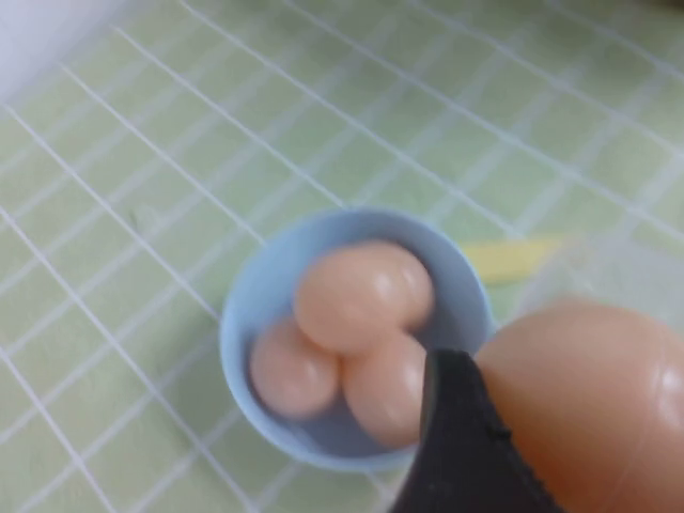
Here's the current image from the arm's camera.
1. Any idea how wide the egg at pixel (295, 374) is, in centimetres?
4.2 cm
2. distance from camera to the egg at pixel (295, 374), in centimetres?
26.7 cm
